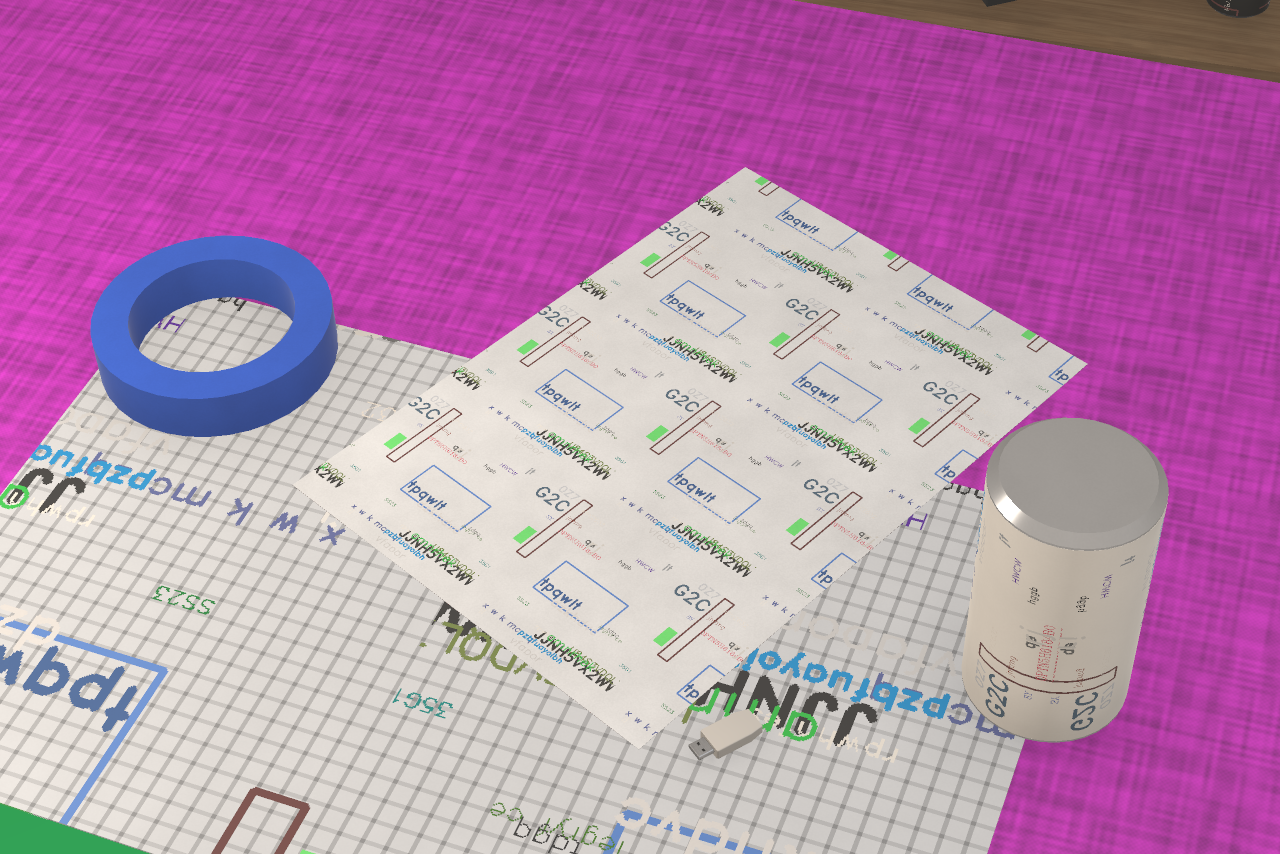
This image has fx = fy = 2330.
Operator: What's the camera's distance to the can at <1061, 577> (cm)? No need to be exact. Digits only.
Robot: 84
Operator: How far from the camera would you say the point at <520, 637> is (cm)? No need to be exact. Digits only.
Robot: 96
Operator: What's the camera depth reading for the plug at <727, 735> (cm)? No need to be exact. Digits only.
Robot: 92
Operator: From this vantage point, how far off is the point at <493, 488> (cm)? No need to be exact. Digits only.
Robot: 102
Operator: So how far away from us is the point at <571, 457> in this picture (cm)? No need to be exact. Digits only.
Robot: 103
Operator: What's the distance to the point at <221, 395> from the camera position (cm)? No need to be exact. Digits only.
Robot: 103
